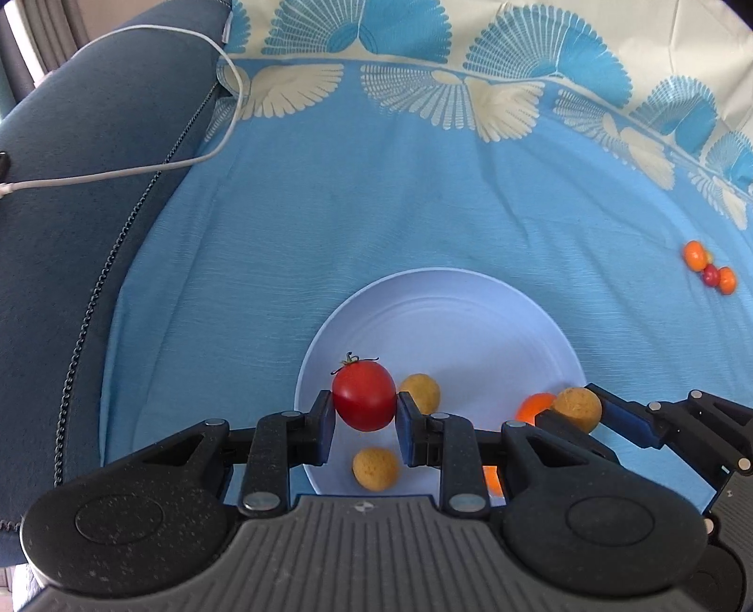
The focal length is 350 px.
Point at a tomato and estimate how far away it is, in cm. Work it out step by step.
Position in the image: (364, 396)
Edge pixels: (364, 359), (364, 431)
Apparent size = 431 − 359 = 72 px
Physical size ≈ 2.9 cm
Depth = focal length × physical size / apparent size = 350 × 2.9 / 72 = 14.1 cm
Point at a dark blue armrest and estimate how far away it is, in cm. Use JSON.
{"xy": [134, 98], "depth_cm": 21.5}
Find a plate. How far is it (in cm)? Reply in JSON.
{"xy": [461, 328], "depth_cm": 23.9}
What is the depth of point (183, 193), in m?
0.28
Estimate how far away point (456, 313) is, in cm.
24.2
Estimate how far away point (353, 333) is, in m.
0.23
